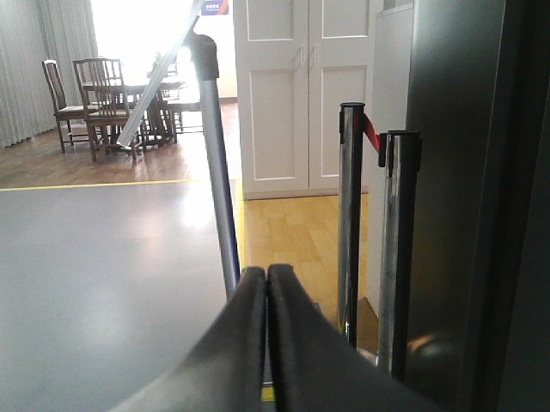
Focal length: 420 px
### What's the length of the vector from pixel (349, 198) to pixel (166, 272)?
A: 2.64 metres
B: 0.57 metres
C: 0.26 metres
D: 1.22 metres
D

### what depth is pixel (166, 272) at
A: 2.04 metres
B: 3.69 metres
A

### Is pixel (349, 198) at less than 0.5 metres from the camera?
A: No
B: Yes
A

### I need the actual distance from pixel (305, 244) to pixel (522, 18), not the on-screen one.
A: 4.90 metres
B: 1.91 metres
C: 1.19 metres
D: 3.06 metres
B

